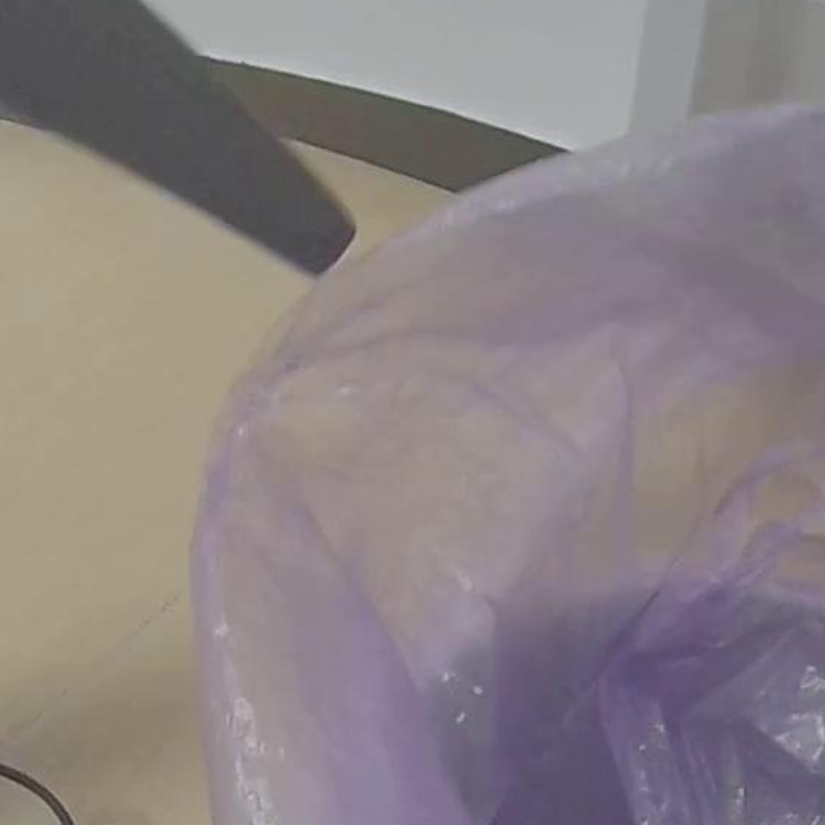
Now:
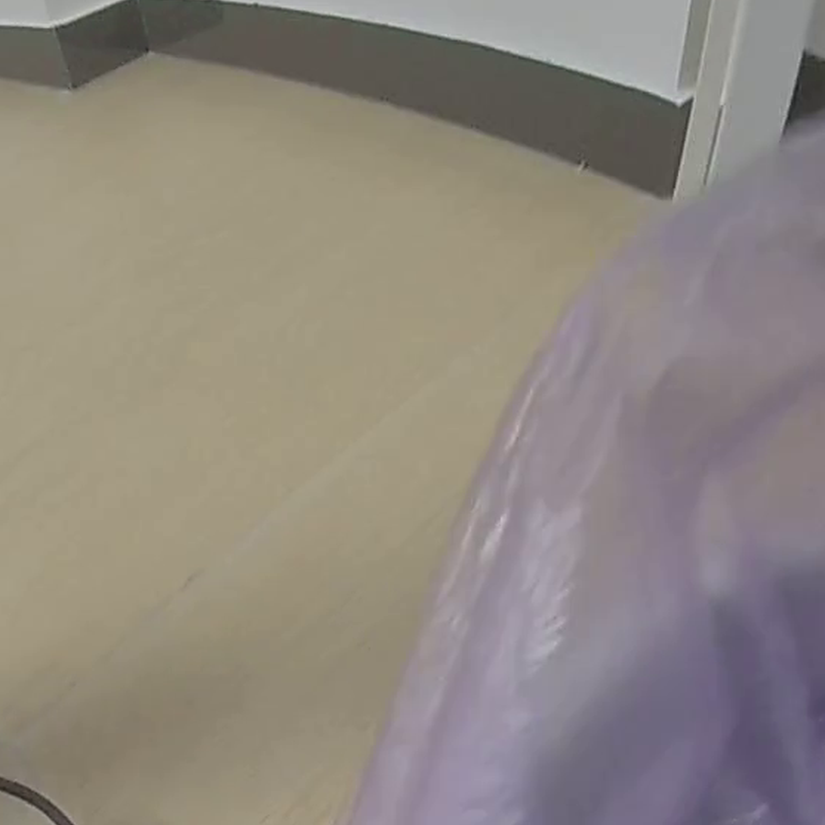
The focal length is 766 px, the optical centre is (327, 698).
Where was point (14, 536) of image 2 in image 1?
[15, 560]
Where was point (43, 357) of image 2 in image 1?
[44, 397]
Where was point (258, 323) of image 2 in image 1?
[237, 372]
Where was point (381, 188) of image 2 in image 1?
[354, 245]
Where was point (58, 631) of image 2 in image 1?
[54, 645]
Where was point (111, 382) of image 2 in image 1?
[105, 423]
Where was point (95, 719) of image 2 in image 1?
[85, 721]
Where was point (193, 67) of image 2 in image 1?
hidden
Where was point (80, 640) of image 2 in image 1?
[73, 653]
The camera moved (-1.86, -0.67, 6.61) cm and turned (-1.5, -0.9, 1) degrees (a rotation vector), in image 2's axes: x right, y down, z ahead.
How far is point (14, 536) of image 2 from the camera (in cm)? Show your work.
In image 1: (15, 560)
Lens distortion: too large to triangulate
Depth ≈ 48.3 cm
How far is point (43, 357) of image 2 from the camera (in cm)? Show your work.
In image 1: (44, 397)
Lens distortion: too large to triangulate
Depth ≈ 56.6 cm
